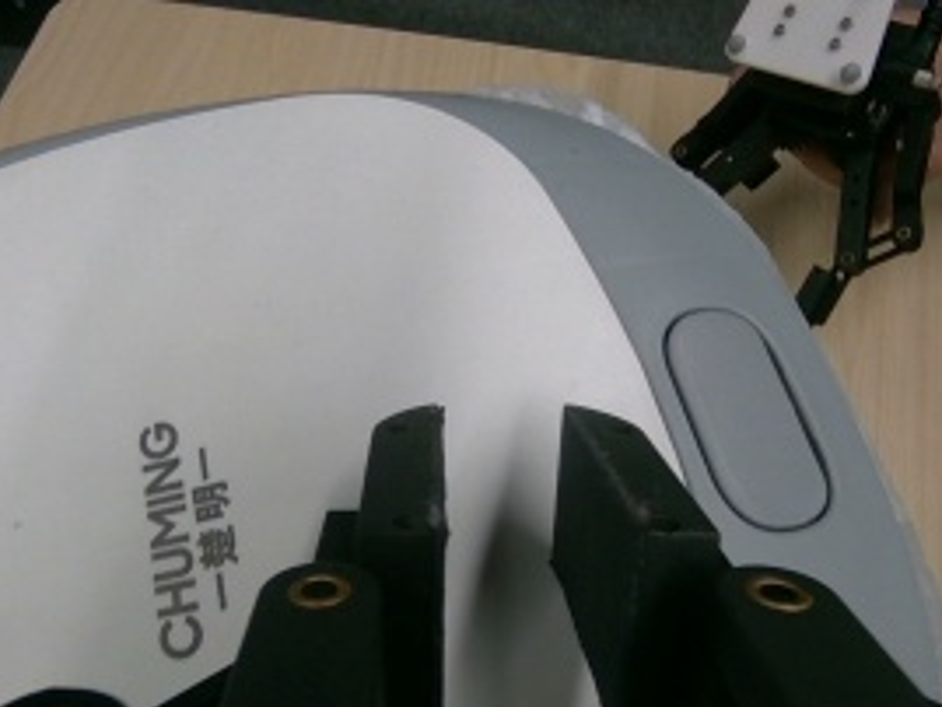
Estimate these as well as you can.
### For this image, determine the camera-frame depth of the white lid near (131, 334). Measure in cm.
13.6 cm

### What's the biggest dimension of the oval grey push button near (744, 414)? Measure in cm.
4.1 cm

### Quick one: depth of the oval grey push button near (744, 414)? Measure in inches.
5.1 in

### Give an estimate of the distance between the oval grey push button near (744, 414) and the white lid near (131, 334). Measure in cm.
10.8 cm

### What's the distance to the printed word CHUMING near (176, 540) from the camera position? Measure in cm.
12.1 cm

